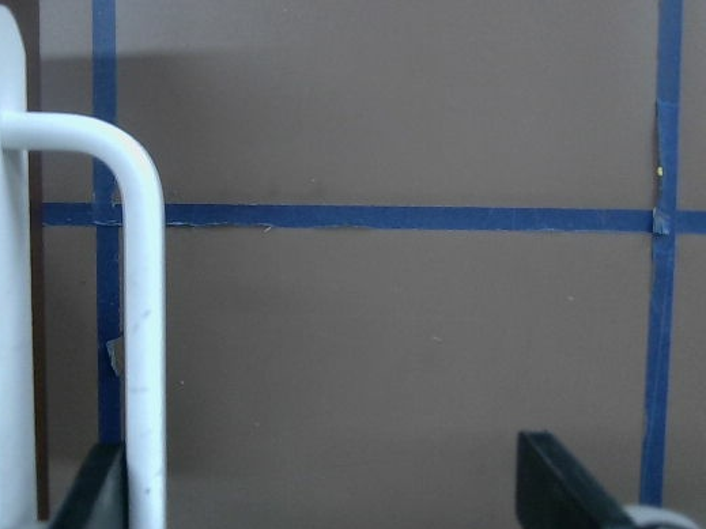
the white handle L/R - left
gripper-frame up/down to the white handle - up: 8 cm
